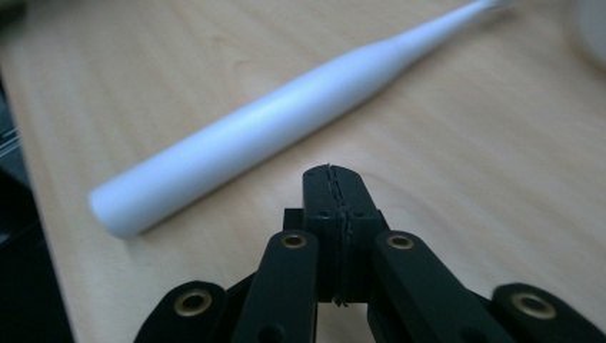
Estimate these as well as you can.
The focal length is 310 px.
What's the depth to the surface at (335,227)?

8.0cm

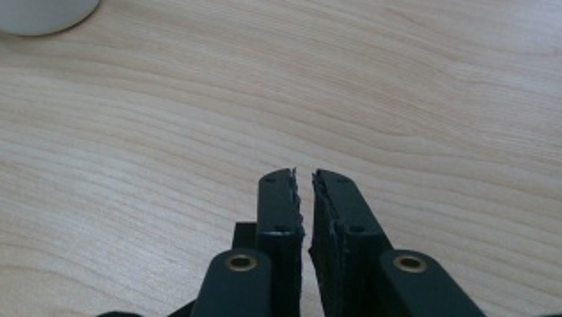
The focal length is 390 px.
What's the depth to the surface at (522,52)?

21.6cm

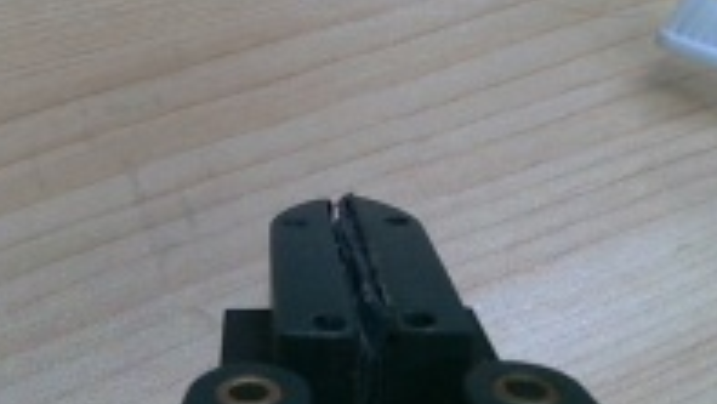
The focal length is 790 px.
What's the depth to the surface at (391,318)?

8.0cm

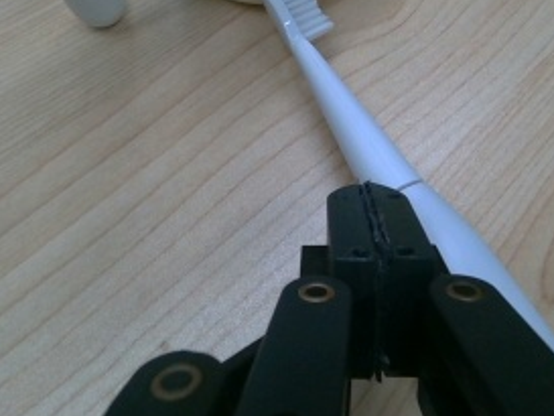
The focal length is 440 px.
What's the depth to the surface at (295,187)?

12.7cm

